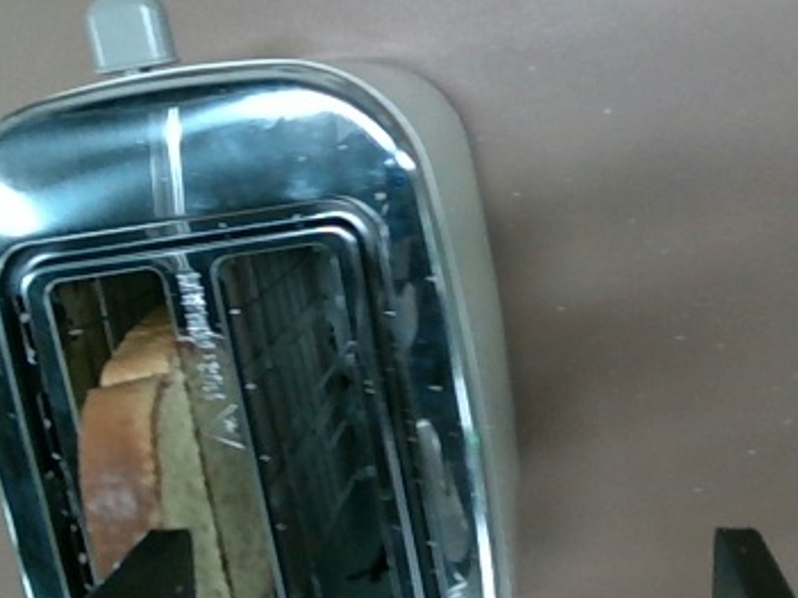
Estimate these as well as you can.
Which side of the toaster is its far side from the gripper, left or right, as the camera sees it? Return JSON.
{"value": "left"}
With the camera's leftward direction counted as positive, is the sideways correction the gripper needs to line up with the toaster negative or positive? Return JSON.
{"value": "positive"}
